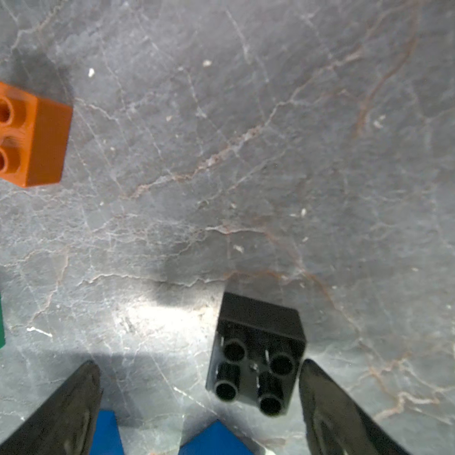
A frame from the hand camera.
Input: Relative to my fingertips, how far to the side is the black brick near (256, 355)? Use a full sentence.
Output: To line the gripper up with the black brick near (256, 355), it needs to move 2.0 centimetres right.
